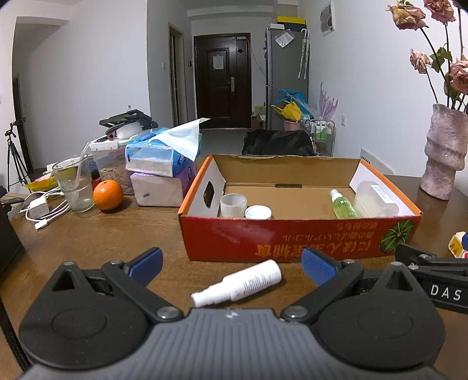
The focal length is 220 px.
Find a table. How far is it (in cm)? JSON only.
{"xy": [88, 234], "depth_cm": 32.2}
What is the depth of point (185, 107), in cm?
368.8
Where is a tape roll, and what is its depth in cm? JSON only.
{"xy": [232, 205], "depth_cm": 38.2}
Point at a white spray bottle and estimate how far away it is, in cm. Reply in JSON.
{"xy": [238, 283], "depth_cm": 21.1}
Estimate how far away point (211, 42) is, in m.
3.728
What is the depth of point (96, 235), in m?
0.321
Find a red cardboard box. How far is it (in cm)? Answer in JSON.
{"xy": [292, 237], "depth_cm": 24.3}
